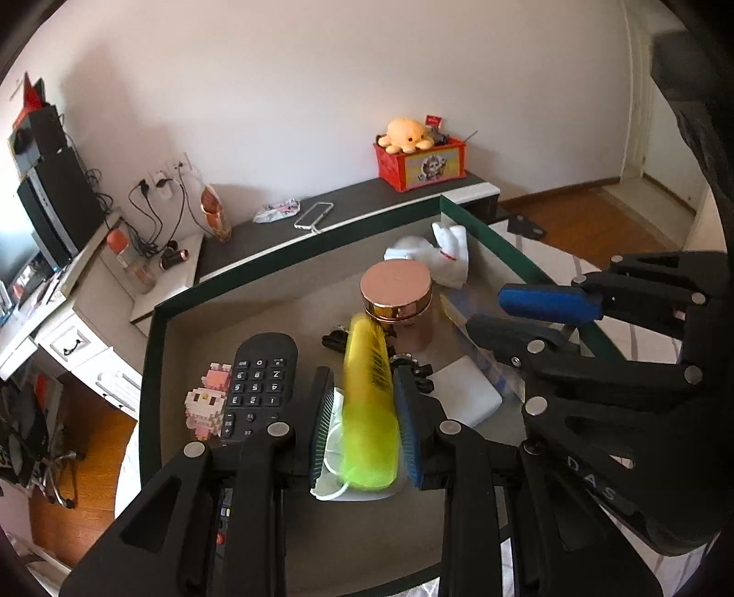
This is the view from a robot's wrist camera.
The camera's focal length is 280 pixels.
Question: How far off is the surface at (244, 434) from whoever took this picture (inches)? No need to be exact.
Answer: 5 in.

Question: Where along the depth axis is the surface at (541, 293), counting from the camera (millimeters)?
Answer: Roughly 112 mm from the viewpoint.

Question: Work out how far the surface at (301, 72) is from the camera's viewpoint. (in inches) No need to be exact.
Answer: 30 in, roughly.

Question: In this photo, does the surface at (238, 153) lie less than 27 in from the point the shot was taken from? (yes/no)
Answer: no

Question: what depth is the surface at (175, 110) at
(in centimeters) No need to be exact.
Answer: Maybe 67 cm.

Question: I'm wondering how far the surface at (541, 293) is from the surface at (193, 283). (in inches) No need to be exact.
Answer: ~37 in

